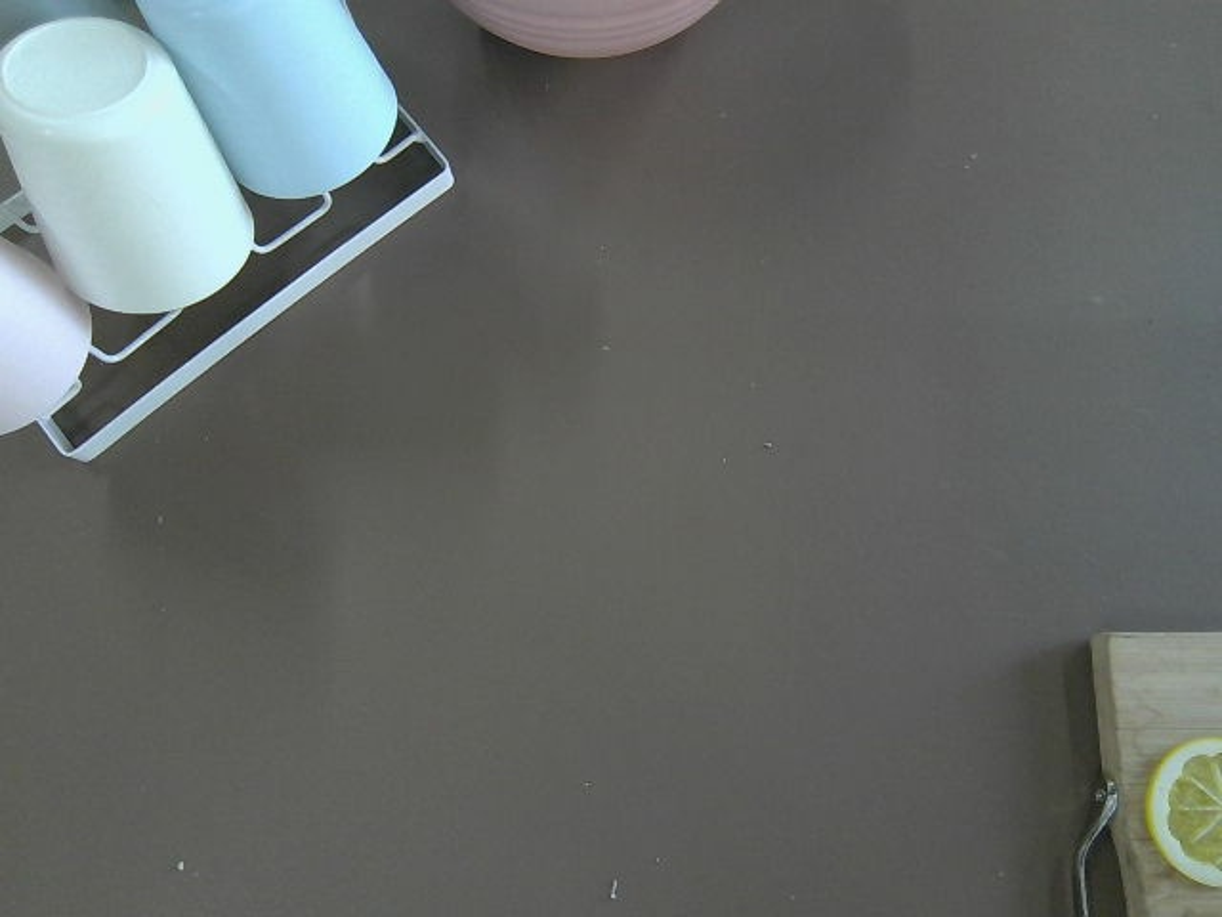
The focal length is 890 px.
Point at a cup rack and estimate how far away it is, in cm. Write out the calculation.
Location: (260, 312)
Edge pixels: (40, 425), (424, 132)
Apparent span = sqrt((424 - 40)^2 + (425 - 132)^2) = 483 px
Actual span: about 23.0 cm
Distance = focal length * actual span / apparent span = 890 * 23.0 / 483 = 42.4 cm
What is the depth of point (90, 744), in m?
0.393
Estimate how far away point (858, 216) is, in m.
0.443
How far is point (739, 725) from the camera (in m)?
0.393
